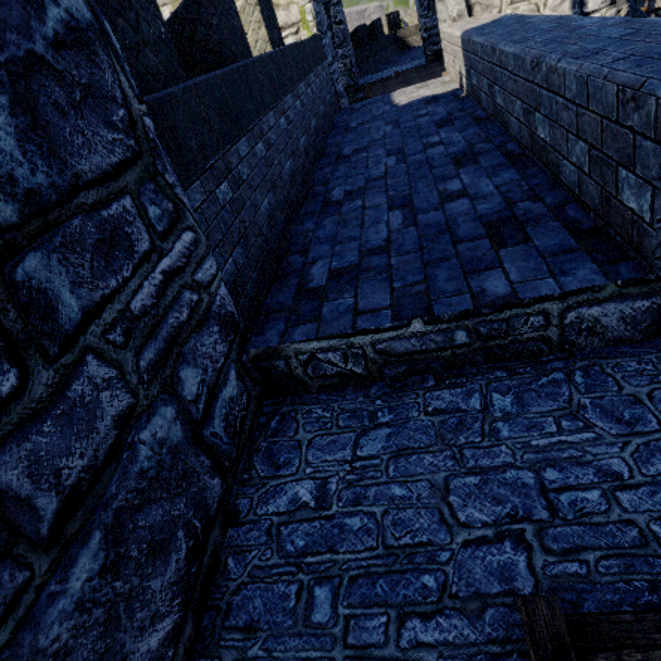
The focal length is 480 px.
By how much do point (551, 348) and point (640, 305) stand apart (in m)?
0.56

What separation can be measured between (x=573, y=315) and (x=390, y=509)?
1629 mm

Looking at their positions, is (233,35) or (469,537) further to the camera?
(233,35)

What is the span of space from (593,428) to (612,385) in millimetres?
362

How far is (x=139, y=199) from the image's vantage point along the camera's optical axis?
2.43 meters

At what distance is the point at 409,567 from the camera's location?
231 cm

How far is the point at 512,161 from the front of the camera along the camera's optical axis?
5046mm

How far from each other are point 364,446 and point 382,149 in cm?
530

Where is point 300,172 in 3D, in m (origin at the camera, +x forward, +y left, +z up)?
(6.21, 0.40, 2.11)

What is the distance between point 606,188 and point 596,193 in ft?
0.69

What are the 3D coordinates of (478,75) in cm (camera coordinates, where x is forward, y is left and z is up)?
(697, -221, 383)

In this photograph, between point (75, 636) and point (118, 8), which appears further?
point (118, 8)

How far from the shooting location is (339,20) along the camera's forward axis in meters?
16.9

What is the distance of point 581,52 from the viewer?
139 inches

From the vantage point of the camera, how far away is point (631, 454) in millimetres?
2452

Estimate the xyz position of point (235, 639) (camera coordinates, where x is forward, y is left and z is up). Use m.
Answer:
(2.28, 0.44, -1.41)

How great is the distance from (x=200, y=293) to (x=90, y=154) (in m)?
1.02

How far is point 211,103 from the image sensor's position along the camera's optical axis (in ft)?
12.0

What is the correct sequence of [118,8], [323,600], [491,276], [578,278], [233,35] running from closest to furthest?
[323,600] < [578,278] < [491,276] < [118,8] < [233,35]

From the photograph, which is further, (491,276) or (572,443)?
(491,276)

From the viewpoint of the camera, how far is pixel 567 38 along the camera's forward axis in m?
4.26

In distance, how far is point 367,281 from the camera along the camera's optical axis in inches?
147

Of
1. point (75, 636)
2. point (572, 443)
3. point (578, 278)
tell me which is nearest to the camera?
point (75, 636)
